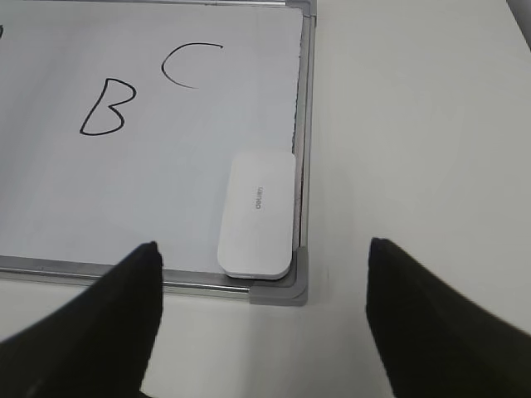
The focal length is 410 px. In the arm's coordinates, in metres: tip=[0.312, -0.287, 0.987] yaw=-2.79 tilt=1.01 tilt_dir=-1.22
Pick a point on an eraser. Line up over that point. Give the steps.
Eraser: pixel (258, 212)
Where the gripper would land: (258, 377)
Offset right in the image: about 0.000 m
Offset up in the image: about 0.131 m
Image right, in the arm's axes = (cos(yaw), sin(yaw)) = (cos(-2.79), sin(-2.79)) = (-0.939, -0.344)
Image up, in the arm's axes = (-sin(yaw), cos(yaw)) = (0.344, -0.939)
Move = offset right * image right + offset up * image up = 0.000 * (-0.939, -0.344) + 0.131 * (0.344, -0.939) = (0.045, -0.123) m
New position = tip + move = (0.312, -0.287) + (0.045, -0.123) = (0.357, -0.410) m
Length of the move = sqrt(0.045^2 + (-0.123)^2) = 0.131 m
Lined up before the move (within 0.02 m)? 0.131 >= 0.02, so no
